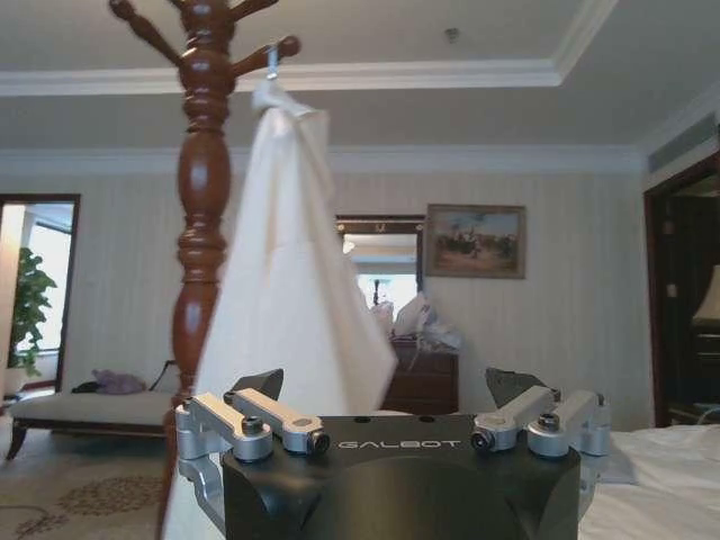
distance from camera to the spot at [389, 218], in m?
Answer:
approximately 3.68 m
What's the depth of the spot at [87, 326] in this frame, in m?
Answer:
approximately 3.81 m
For the spot at [106, 239] and the spot at [667, 350], which is farther from the camera?
Answer:
the spot at [106, 239]
Please tell me the depth of the spot at [675, 380] as seen from the camera. (in m)
Answer:
approximately 3.29 m
What distance is the spot at [99, 169] from the camera at, in m?
Answer:
approximately 3.97 m
What's the camera's distance to the spot at [60, 485], in m?
Answer:
approximately 2.55 m
